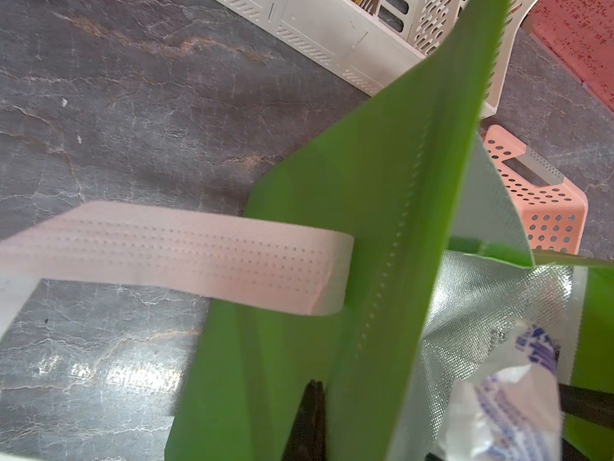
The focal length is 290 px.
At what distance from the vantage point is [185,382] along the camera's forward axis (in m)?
0.29

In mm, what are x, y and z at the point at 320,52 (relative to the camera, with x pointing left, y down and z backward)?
(-16, -175, -304)

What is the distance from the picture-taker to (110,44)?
0.859ft

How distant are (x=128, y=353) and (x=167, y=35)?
0.28 m

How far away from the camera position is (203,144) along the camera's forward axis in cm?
28.7

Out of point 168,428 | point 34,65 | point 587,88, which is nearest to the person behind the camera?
point 34,65

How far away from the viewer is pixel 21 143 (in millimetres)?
244

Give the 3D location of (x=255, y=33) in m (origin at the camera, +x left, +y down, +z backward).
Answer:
(0.052, -0.189, -0.301)

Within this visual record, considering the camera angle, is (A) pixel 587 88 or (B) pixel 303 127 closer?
(B) pixel 303 127

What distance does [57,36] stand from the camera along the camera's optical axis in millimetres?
250

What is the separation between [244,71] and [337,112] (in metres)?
0.11

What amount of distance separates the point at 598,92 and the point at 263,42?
0.63 m

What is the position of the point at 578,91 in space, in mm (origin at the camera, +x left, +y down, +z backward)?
(-483, -230, -480)

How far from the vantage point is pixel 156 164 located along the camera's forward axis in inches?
10.83

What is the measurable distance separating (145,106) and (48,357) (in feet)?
0.71

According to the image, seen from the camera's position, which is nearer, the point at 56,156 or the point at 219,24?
the point at 56,156

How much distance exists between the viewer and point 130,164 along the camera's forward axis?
268 mm

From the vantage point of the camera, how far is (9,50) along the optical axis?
24.1 centimetres

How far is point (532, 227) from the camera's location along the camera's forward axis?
41.6 centimetres

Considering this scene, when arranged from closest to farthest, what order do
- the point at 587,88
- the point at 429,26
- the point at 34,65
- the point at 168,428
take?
the point at 34,65
the point at 168,428
the point at 429,26
the point at 587,88

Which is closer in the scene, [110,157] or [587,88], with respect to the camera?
[110,157]

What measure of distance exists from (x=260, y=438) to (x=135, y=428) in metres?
0.21

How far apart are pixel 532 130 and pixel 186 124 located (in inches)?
20.13
